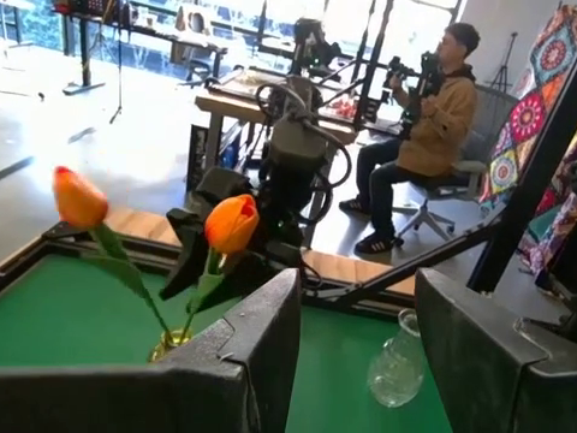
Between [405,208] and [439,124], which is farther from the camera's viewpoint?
[405,208]

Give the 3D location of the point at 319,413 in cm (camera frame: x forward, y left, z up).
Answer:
(49.8, -4.0, -25.4)

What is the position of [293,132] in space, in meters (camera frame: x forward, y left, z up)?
(0.402, -0.007, 0.086)

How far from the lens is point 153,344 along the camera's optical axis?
55.2 cm

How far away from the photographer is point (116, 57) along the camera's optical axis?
4208 mm

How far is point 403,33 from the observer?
4.166 m

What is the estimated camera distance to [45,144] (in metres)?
3.045

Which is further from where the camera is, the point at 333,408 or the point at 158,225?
the point at 158,225

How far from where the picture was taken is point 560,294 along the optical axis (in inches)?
96.79

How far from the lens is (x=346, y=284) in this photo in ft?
2.395

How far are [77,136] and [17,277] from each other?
3.053 metres

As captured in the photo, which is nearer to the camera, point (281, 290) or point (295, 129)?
point (281, 290)

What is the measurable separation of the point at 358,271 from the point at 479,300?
0.728 m

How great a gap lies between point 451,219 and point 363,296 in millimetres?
2782

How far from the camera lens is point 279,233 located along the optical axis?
1.365 feet

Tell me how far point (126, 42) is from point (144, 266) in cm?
423.3

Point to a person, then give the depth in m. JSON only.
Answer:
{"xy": [439, 108], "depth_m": 2.061}

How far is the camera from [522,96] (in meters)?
3.103
